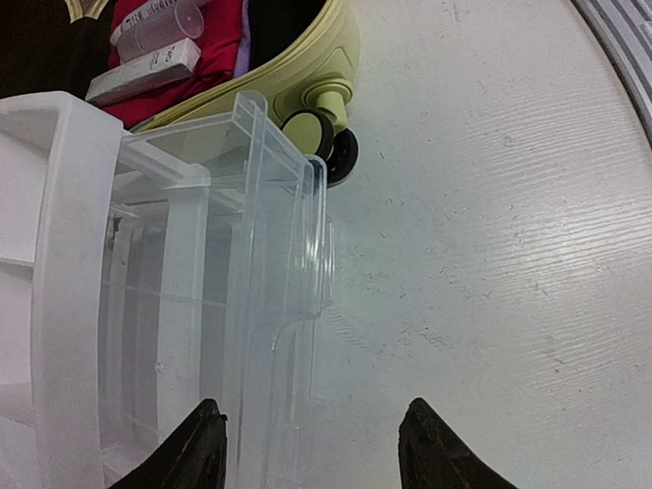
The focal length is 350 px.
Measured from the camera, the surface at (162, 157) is 17 cm away.
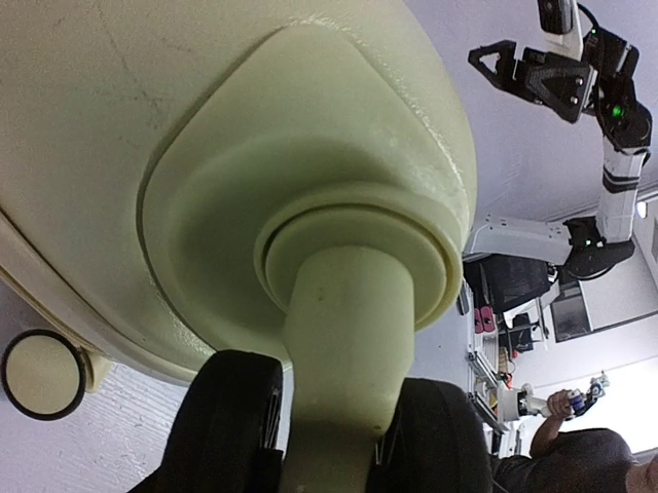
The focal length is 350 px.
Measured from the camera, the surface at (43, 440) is 16 cm away.
